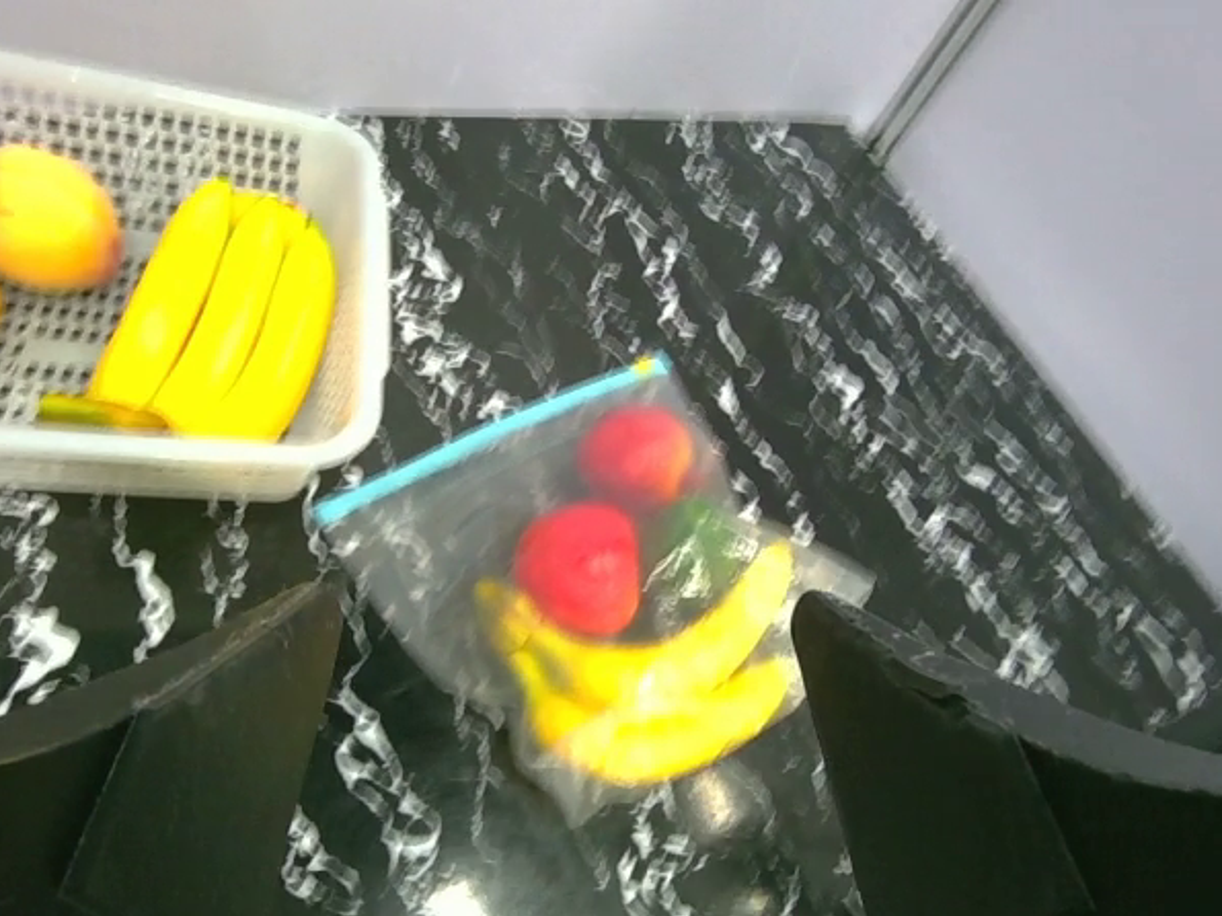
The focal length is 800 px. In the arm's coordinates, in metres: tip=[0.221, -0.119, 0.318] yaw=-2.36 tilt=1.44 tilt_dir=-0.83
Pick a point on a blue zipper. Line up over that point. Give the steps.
Blue zipper: pixel (452, 452)
Spot straight below the gripper: (376, 856)
Gap right in the picture ~ 0.014 m
Gap up in the picture ~ 0.244 m
Picture right, in the arm's axes = (cos(yaw), sin(yaw)) = (cos(-2.36), sin(-2.36)) = (-0.710, -0.704)
Picture up, in the arm's axes = (-sin(yaw), cos(yaw)) = (0.704, -0.710)
Move = gap right * picture right + gap up * picture up = 0.014 * (-0.710, -0.704) + 0.244 * (0.704, -0.710) = (0.162, -0.183) m
Target = tip + move = (0.221, -0.119) + (0.162, -0.183) = (0.383, -0.302) m
Length of the move = sqrt(0.162**2 + (-0.183)**2) = 0.244 m
Already lined up (within 0.02 m)? 0.244 >= 0.02, so no
